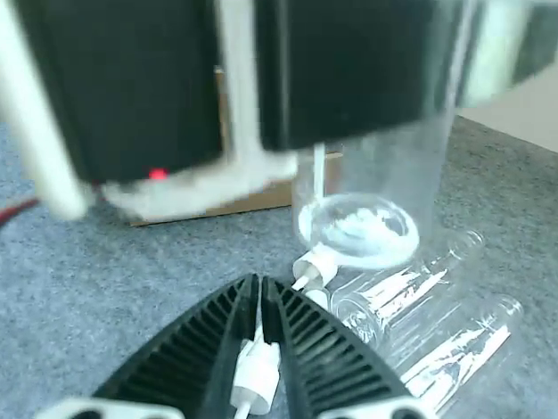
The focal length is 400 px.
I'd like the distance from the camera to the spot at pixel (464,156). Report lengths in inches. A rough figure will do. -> 15 in
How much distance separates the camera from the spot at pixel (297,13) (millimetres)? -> 52 mm
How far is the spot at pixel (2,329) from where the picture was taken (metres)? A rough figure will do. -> 0.21 m
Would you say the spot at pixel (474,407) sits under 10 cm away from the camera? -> no
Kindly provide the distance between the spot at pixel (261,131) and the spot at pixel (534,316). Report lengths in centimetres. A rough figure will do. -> 25 cm
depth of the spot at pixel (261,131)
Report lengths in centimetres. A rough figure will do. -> 6 cm
